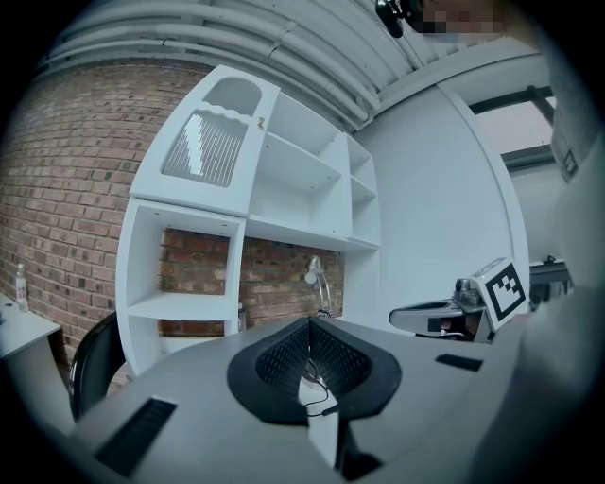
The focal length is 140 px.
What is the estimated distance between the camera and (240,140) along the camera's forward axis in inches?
13.14

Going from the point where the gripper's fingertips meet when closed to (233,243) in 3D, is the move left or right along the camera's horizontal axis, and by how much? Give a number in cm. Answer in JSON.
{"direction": "left", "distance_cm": 20.6}

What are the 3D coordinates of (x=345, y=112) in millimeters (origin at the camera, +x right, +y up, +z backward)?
(365, 1192, -1003)

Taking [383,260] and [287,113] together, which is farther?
[383,260]

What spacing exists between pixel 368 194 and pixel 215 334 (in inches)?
39.29

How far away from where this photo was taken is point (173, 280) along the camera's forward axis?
0.421 metres

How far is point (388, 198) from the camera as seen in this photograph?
971 mm

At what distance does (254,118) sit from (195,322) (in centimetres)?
76.7

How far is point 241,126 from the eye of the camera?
336 mm

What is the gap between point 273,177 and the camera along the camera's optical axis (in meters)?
0.652

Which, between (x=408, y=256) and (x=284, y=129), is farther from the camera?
(x=408, y=256)

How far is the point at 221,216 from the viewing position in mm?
307

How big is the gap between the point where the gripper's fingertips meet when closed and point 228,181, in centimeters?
34.4

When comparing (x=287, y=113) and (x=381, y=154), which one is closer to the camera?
(x=287, y=113)

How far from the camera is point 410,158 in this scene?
832 mm

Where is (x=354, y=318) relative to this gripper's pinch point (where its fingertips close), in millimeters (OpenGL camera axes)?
(286, -392, -674)

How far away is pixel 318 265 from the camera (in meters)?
0.520

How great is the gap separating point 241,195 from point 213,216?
8.4cm

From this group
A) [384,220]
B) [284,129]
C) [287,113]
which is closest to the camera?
[287,113]

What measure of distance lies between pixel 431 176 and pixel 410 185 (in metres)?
0.160

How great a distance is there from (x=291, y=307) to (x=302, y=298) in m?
0.077

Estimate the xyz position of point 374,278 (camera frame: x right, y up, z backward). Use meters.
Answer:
(0.378, -0.186, -0.724)

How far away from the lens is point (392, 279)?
891mm

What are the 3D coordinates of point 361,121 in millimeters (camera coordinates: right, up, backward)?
(511, 1118, -1016)

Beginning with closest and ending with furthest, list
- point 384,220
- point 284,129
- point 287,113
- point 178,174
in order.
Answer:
1. point 178,174
2. point 287,113
3. point 284,129
4. point 384,220

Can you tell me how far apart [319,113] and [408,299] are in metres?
1.715

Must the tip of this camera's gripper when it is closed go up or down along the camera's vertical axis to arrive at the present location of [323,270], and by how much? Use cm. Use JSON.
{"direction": "down", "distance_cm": 10.8}
